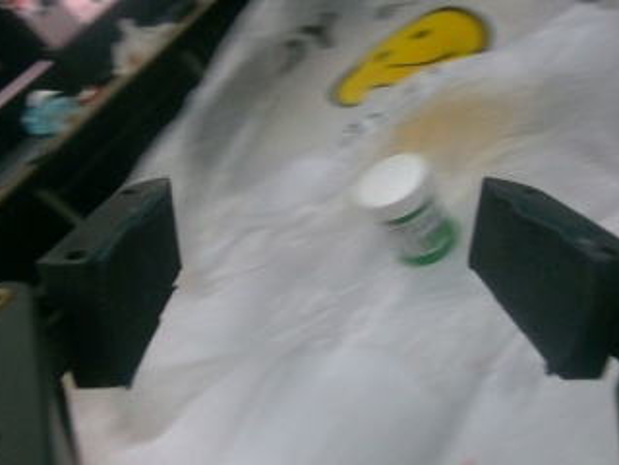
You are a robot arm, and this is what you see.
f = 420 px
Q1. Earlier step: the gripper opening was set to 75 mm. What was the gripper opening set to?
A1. The gripper opening was set to 75 mm.

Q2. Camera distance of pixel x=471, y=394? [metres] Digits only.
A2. 0.186

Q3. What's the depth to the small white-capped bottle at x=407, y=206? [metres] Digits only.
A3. 0.219

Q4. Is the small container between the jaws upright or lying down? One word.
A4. Upright

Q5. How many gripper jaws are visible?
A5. Two gripper jaws are visible.

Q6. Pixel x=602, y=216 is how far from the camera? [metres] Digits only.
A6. 0.205

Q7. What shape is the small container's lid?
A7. The lid is round, like a short cylinder.

